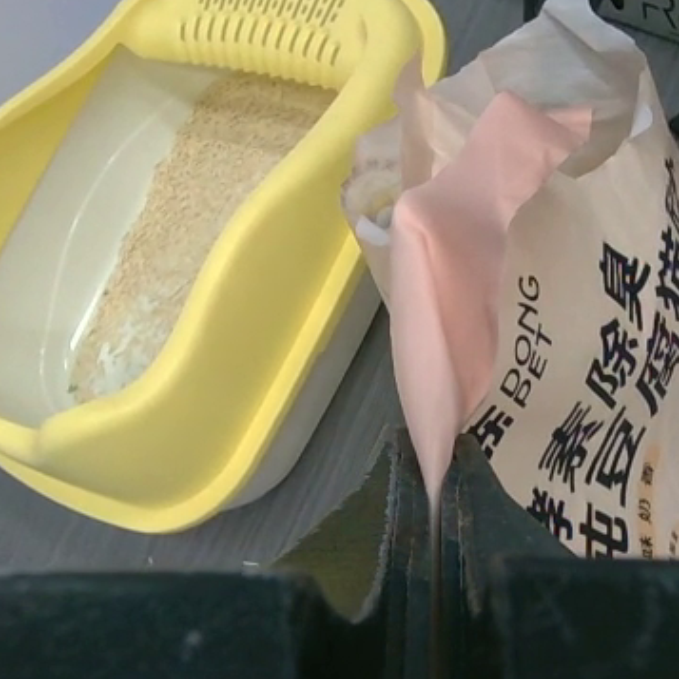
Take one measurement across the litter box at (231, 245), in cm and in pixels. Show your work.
True span ≈ 27.3 cm
Edges: (11, 98), (364, 334)
Span in the image = sqrt((364 - 11)^2 + (334 - 98)^2) = 425 px
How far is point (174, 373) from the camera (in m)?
0.346
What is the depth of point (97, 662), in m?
0.031
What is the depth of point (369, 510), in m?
0.099
